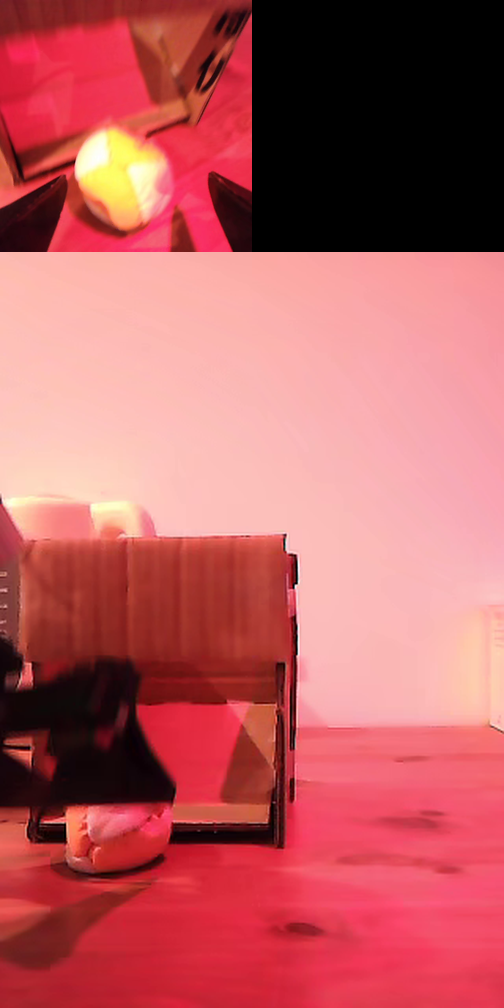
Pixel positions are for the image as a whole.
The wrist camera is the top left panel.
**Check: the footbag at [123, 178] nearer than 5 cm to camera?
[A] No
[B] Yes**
[A]

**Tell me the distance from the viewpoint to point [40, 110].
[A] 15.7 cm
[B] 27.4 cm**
[A]

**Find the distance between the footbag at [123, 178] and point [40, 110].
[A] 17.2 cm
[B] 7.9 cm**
[B]

